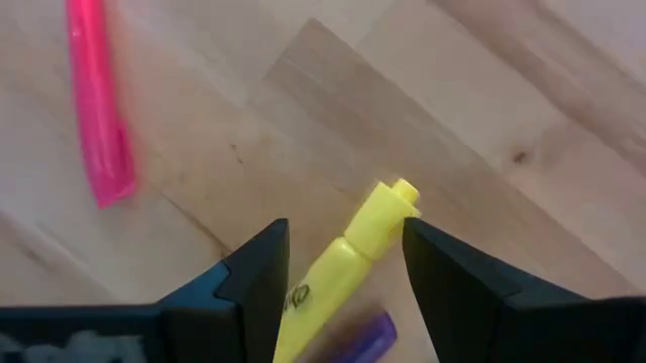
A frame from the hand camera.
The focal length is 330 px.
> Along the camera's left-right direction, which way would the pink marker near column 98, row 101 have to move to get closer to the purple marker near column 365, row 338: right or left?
right
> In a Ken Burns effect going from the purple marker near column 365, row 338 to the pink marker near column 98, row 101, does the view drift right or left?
left
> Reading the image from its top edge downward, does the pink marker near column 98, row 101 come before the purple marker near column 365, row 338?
yes
